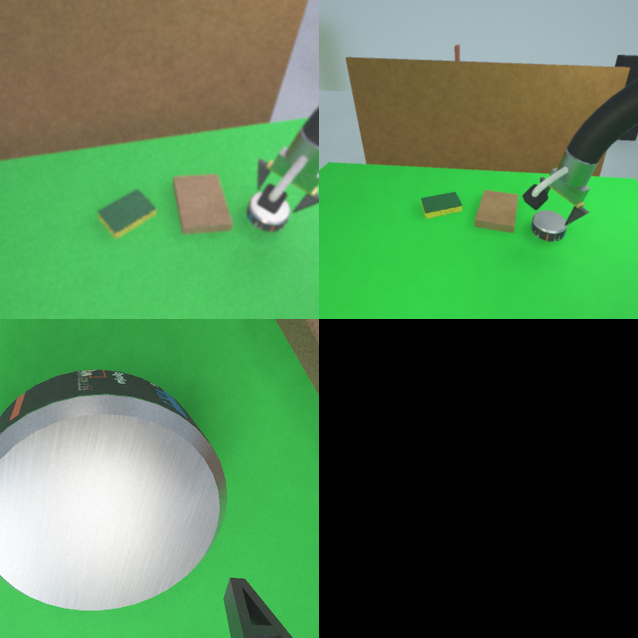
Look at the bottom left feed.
range to the can from gripper tips:
3 centimeters.
